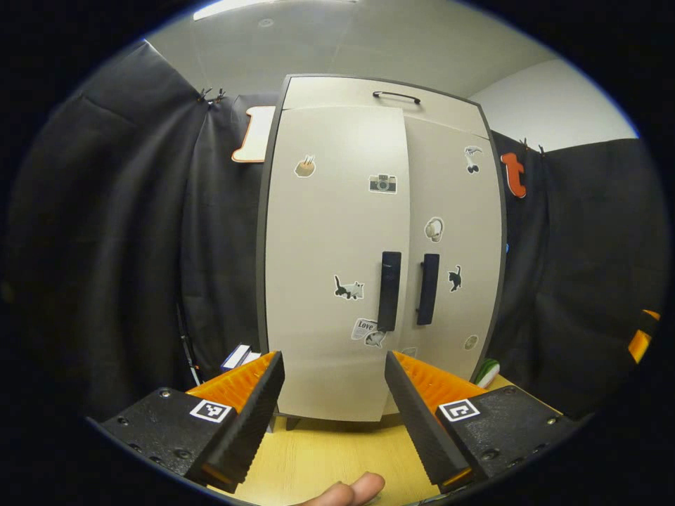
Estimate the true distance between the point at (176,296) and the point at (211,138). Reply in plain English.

The 3D distance between the point at (176,296) and the point at (211,138) comes to 27.6 inches.

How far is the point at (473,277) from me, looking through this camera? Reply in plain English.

The z-distance from the camera to the point at (473,277) is 15.2 inches.

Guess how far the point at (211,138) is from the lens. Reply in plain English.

The distance from the camera to the point at (211,138) is 27.2 inches.

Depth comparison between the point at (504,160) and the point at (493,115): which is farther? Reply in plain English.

Of the point at (504,160) and the point at (493,115), the one sitting further away is the point at (493,115).

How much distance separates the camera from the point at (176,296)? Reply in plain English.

The point at (176,296) sits 24.5 inches from the camera.

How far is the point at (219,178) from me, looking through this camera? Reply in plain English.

From where the picture was taken, the point at (219,178) is about 27.7 inches away.

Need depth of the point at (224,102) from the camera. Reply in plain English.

The camera is separated from the point at (224,102) by 27.0 inches.

